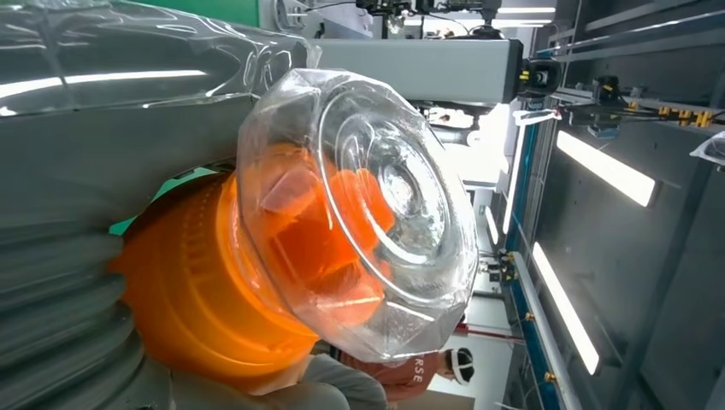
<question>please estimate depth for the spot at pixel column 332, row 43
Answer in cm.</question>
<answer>About 138.9 cm from the camera.</answer>
